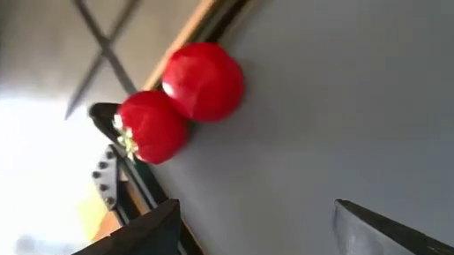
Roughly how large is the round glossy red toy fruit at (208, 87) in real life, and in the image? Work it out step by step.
Actual size ≈ 6.9 cm
Opposite edges: (174, 53), (232, 112)
Size in pixels = √((232 − 174)² + (112 − 53)²) = 83 px
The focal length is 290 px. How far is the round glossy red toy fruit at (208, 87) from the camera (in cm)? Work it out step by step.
Distance = focal length × actual size / size in pixels = 290 × 6.9 / 83 = 24.1 cm
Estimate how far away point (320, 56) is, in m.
0.234
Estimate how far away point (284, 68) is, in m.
0.252
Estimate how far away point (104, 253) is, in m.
0.065
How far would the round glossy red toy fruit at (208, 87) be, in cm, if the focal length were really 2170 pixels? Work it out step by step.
Distance = focal length × actual size / size in pixels = 2170 × 6.9 / 83 = 180.4 cm
